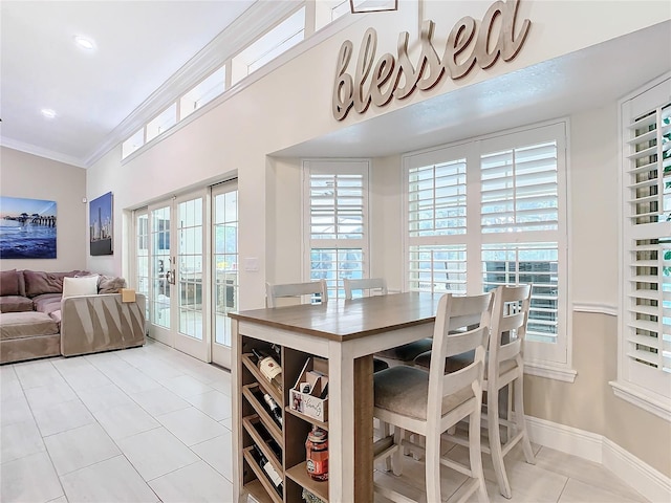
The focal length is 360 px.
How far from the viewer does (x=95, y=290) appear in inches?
184

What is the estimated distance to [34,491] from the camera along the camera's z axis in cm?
173

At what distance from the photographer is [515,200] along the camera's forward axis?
2.26 metres

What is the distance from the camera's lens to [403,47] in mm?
2008

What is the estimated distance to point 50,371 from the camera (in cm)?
366

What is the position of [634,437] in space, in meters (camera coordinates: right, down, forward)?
(1.48, 0.92, 1.78)

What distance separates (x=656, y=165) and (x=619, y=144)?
285mm

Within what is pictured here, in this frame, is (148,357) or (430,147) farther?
(148,357)

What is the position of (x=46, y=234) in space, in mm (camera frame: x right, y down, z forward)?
(-5216, -312, 6484)

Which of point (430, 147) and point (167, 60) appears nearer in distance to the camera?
point (430, 147)

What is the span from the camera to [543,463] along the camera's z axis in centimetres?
197

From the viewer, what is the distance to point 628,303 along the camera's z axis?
1809 mm

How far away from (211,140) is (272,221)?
51.6 inches

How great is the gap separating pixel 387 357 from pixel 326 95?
1.79 m

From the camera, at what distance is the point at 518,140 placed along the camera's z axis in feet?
7.41

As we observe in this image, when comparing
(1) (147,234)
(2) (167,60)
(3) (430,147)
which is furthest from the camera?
(1) (147,234)

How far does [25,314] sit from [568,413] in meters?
5.50

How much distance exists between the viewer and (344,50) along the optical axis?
2.33 metres

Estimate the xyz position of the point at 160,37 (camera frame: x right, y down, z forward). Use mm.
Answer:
(-1568, -1925, 3225)

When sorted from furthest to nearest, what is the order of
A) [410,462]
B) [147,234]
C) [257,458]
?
1. [147,234]
2. [410,462]
3. [257,458]

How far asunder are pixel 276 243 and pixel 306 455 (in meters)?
1.83

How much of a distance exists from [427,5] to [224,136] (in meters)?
2.17

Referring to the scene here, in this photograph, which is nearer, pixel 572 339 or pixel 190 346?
pixel 572 339
